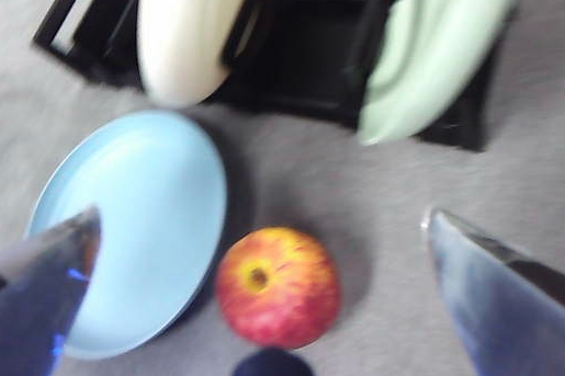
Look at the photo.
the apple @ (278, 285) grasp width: 0.074 m.
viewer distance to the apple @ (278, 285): 0.278 m.
